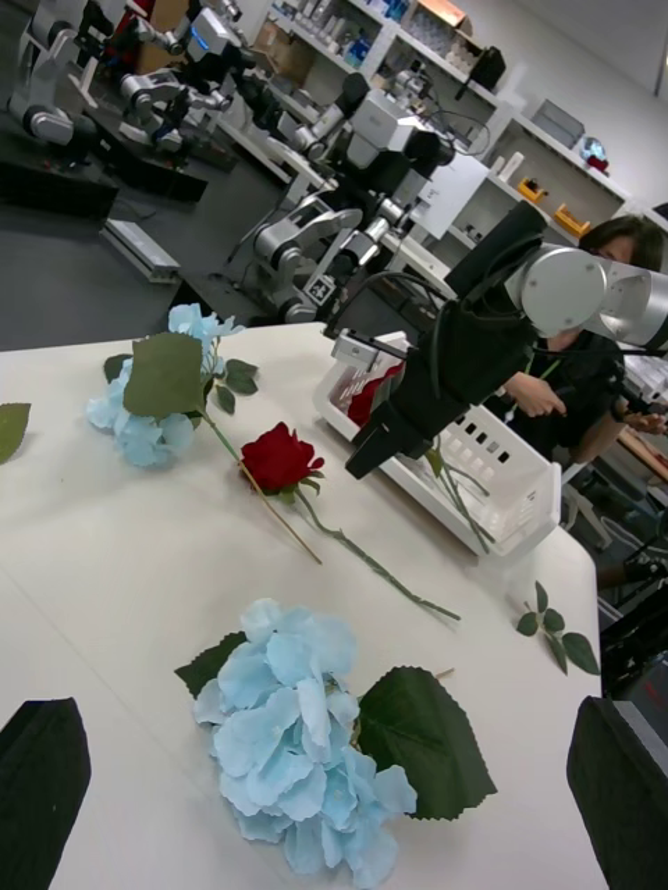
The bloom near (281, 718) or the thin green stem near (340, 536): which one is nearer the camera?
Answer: That would be the bloom.
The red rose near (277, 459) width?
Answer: About 0.065 m across.
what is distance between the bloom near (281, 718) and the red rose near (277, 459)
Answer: Looks like 0.288 m.
